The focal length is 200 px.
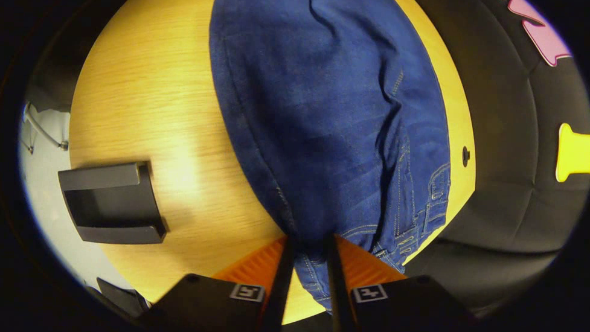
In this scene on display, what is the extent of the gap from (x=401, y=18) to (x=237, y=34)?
11.60 inches

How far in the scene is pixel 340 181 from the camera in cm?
13.1

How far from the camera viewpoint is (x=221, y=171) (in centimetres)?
10.8

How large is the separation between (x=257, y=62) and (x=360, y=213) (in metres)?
0.14

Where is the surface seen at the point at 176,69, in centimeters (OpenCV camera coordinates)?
(-7.5, -6.6, 8.8)

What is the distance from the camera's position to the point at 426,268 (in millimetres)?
438

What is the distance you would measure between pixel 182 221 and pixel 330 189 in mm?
98

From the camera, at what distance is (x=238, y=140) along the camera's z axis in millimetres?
107

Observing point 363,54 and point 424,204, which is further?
point 424,204

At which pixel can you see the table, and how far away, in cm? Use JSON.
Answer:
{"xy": [158, 81], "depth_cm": 8.4}

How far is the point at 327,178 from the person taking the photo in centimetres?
12.7

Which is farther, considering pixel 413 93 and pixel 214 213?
pixel 413 93

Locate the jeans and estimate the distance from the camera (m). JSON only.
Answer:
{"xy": [340, 130], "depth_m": 0.130}

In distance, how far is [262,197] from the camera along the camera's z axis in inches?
4.55

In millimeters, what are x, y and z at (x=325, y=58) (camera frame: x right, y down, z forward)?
(22, -90, 121)

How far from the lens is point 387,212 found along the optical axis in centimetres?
14.5

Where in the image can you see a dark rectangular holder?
[110, 204]

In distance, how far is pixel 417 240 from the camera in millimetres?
170

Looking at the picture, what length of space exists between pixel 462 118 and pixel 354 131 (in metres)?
0.40

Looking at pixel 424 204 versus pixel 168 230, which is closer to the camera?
pixel 168 230
